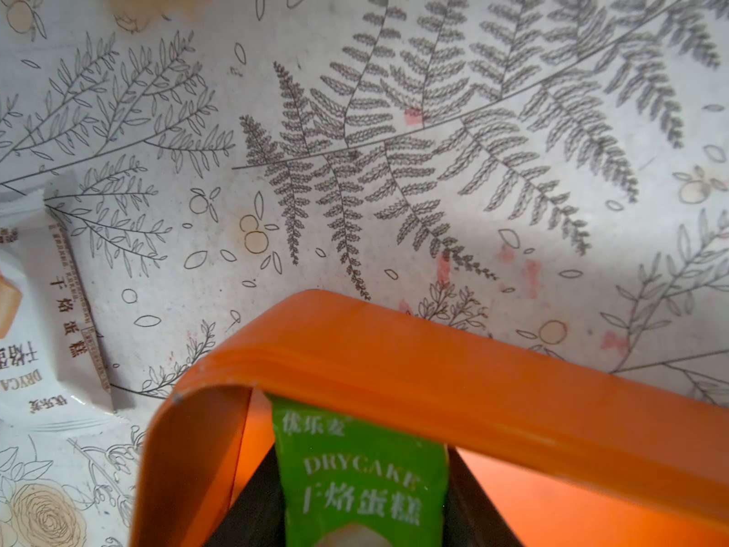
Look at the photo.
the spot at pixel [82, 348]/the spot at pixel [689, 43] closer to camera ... The spot at pixel [689, 43].
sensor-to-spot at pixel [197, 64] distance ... 101 mm.
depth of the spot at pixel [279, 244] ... 108 mm.
